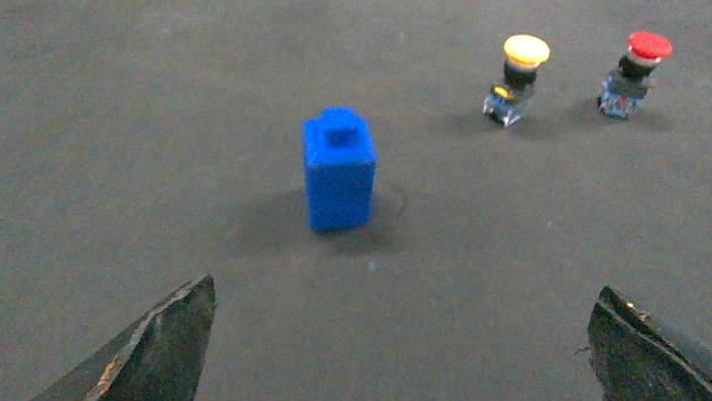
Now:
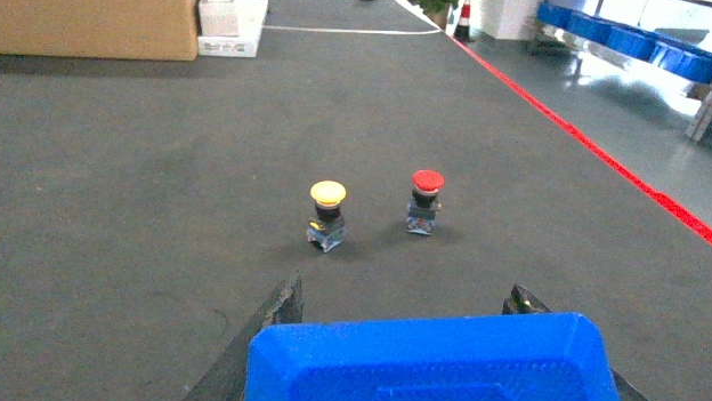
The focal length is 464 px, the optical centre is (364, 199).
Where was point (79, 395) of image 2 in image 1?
[253, 261]
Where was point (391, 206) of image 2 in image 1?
[573, 79]
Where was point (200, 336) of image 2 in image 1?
[377, 209]
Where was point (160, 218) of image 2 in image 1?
[303, 73]
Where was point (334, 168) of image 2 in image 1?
[493, 31]
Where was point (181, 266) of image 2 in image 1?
hidden
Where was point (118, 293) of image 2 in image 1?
[273, 151]
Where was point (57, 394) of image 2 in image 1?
[229, 257]
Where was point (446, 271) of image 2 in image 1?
[659, 162]
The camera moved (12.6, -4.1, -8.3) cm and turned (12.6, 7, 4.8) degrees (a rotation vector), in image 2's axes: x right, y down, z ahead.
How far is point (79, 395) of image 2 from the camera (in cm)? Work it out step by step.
Match in image 1: (253, 261)
Lens distortion: small
Corrected for the turn = (253, 261) rotated by (-12.6, -7, -4.8) degrees = (193, 387)
Parallax in x = 193 − 79 = 114 px
Pixels from centre = 193 − 364 = -171 px
Depth = (focal length × move right − pixels from centre × move ahead) / parallax = (464 × 12.6 − (-171) × (-8.3)) / 114 = (5846.4 − 1419.3) / 114 = 4427.1 / 114 = 38.8 cm
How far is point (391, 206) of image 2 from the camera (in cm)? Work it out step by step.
Match in image 1: (573, 79)
Lens distortion: small
Corrected for the turn = (573, 79) rotated by (-12.6, -7, -4.8) degrees = (497, 173)
Parallax in x = 497 − 391 = 106 px
Pixels from centre = 497 − 364 = 133 px
Depth = (focal length × move right − pixels from centre × move ahead) / parallax = (464 × 12.6 − 133 × (-8.3)) / 106 = (5846.4 − (-1103.9)) / 106 = 6950.3 / 106 = 65.6 cm
